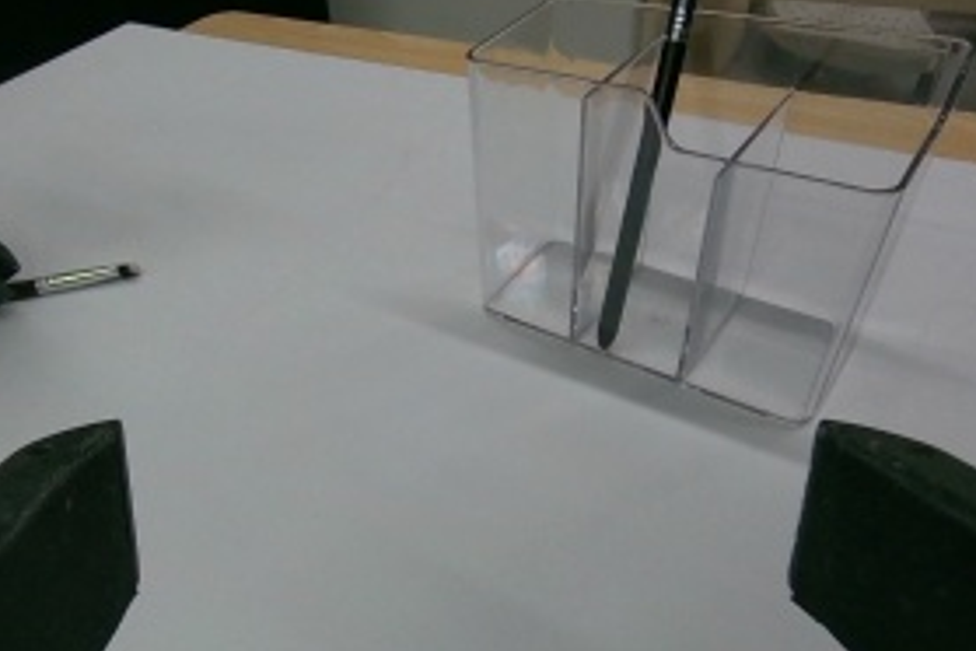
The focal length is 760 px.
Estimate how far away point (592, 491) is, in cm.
23.7
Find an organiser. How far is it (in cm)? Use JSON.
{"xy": [795, 138], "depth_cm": 24.4}
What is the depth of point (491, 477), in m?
0.246
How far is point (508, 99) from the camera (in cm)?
23.4
